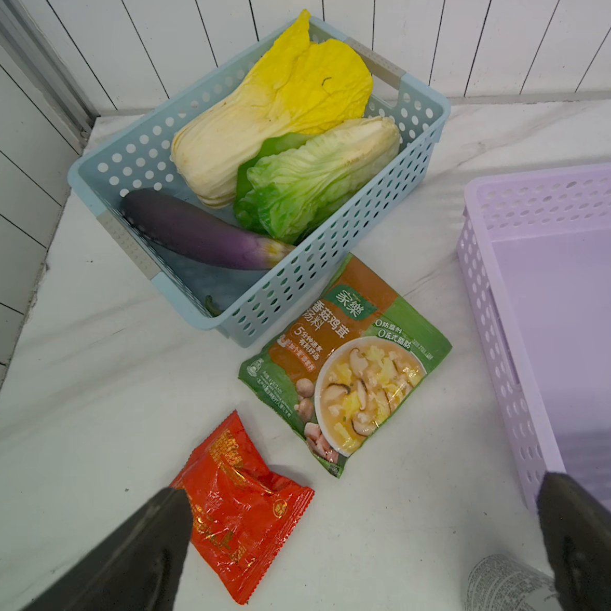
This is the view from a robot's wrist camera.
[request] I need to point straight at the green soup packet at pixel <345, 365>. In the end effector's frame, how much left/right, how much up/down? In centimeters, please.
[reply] right by 0.1 cm, then down by 9.8 cm
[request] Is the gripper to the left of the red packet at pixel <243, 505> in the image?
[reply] no
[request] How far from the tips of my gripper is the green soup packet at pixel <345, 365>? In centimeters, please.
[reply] 21.1 cm
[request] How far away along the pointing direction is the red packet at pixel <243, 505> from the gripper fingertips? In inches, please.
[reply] 4.2 in
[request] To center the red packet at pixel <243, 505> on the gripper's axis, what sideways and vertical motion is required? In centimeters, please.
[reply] left by 7.5 cm, then down by 15.8 cm
